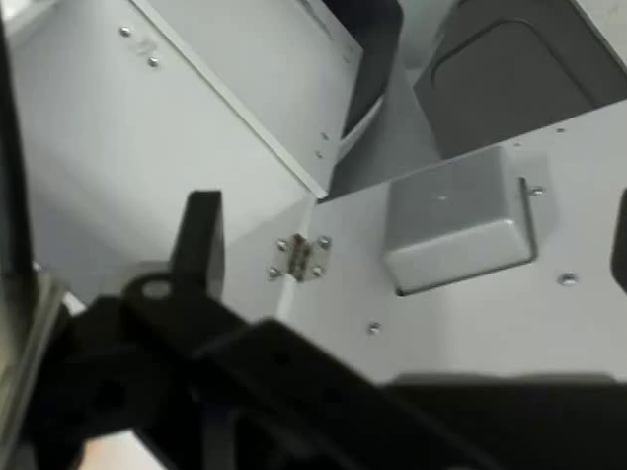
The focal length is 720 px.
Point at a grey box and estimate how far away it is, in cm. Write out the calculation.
Position in the image: (458, 219)
Edges: (385, 238), (526, 200)
Apparent size = sqrt((526 - 385)^2 + (238 - 200)^2) = 146 px
True size: about 8.6 cm
Distance = focal length * true size / apparent size = 720 * 8.6 / 146 = 42.4 cm
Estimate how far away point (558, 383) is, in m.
0.097
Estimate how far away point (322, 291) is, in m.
0.486
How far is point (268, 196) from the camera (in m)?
0.595
